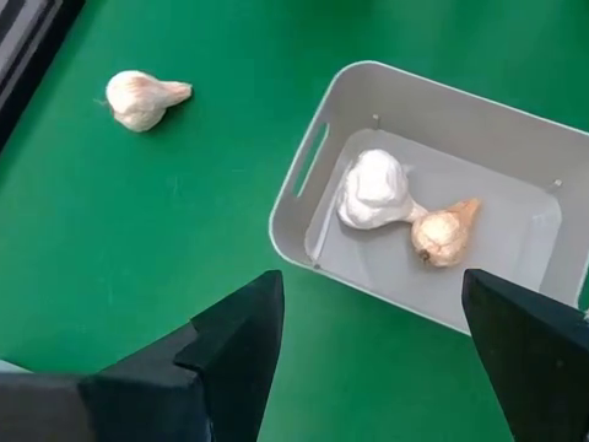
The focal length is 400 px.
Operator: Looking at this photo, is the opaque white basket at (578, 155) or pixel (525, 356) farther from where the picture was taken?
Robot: opaque white basket at (578, 155)
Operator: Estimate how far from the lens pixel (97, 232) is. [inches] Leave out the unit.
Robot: 13.6
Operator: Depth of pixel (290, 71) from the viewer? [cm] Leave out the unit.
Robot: 35.0
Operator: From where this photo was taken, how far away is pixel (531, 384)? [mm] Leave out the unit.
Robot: 71
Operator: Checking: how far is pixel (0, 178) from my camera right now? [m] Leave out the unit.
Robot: 0.371
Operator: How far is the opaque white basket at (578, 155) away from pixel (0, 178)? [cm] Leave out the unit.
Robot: 45.6
